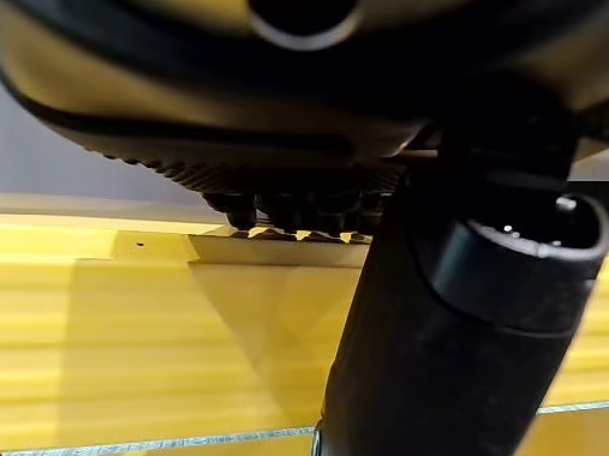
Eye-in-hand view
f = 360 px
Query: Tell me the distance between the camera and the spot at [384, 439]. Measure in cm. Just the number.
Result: 6.1
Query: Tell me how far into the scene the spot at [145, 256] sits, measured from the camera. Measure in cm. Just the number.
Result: 8.9
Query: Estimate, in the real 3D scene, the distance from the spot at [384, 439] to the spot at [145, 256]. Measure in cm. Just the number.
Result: 6.6
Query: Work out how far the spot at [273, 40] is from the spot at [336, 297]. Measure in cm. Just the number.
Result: 6.9
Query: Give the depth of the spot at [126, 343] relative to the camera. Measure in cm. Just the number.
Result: 9.1
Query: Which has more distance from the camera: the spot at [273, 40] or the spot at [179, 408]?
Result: spot at [179, 408]
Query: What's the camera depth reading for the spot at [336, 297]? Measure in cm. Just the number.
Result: 10.0
